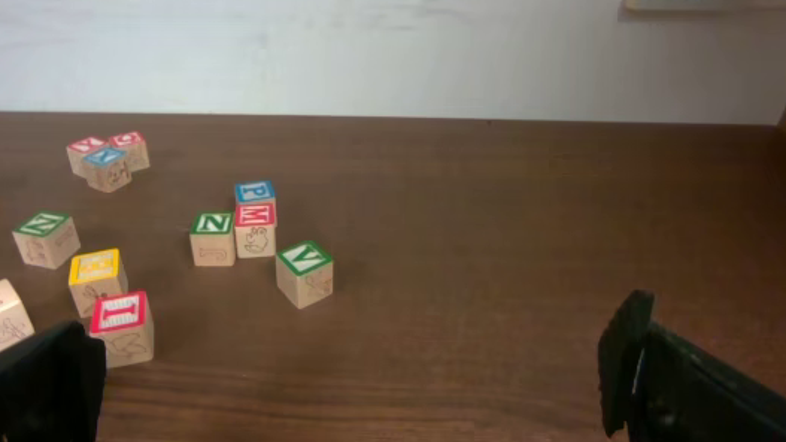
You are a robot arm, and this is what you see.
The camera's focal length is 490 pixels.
Query: From where the camera stands, is the blue-lettered cube near (x=108, y=172) or the ladybug-marked cube near (x=303, y=263) closer?
Result: Should be the ladybug-marked cube.
Query: How far would I have to move to get from the ladybug-marked cube near (x=303, y=263) to the blue-lettered cube near (x=108, y=172) in a straight line? Report lengths in metres.
Result: Around 0.237 meters.
Query: What's the grasp width for the blue-lettered cube near (x=108, y=172)? Report lengths in metres.
Result: I'd estimate 0.040 meters.
